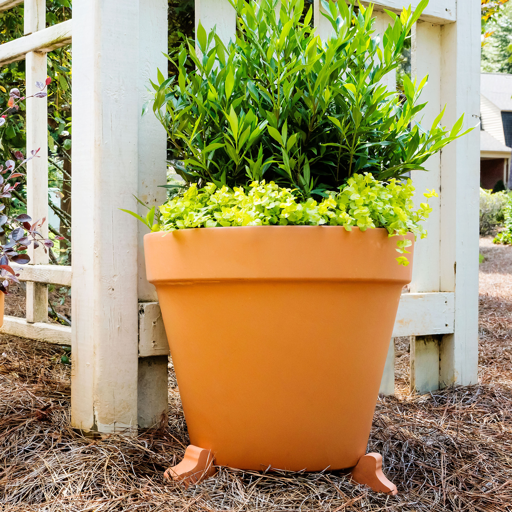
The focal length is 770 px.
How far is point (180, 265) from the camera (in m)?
1.183
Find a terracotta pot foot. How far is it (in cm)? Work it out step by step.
Location: (192, 466)
Opposite edges: (164, 477), (213, 456)
Size in the image = sqrt((213 - 164)^2 + (477 - 456)^2) = 53 px
Physical size ≈ 8.2 cm
Distance = focal length * physical size / size in the image = 770 * 8.2 / 53 = 119.1 cm
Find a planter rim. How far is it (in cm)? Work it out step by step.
Location: (273, 254)
Opposite edges: (146, 254), (410, 256)
Size in the image = sqrt((410 - 146)^2 + (256 - 254)^2) = 264 px
Physical size ≈ 39.3 cm
Distance = focal length * physical size / size in the image = 770 * 39.3 / 264 = 114.6 cm
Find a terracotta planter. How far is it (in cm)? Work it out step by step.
Location: (279, 338)
Opposite edges: (238, 228), (324, 467)
Size in the image = sqrt((324 - 238)^2 + (467 - 228)^2) = 254 px
Physical size ≈ 38.6 cm
Distance = focal length * physical size / size in the image = 770 * 38.6 / 254 = 117.0 cm
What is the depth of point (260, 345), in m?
1.152
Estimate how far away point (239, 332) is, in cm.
115.7
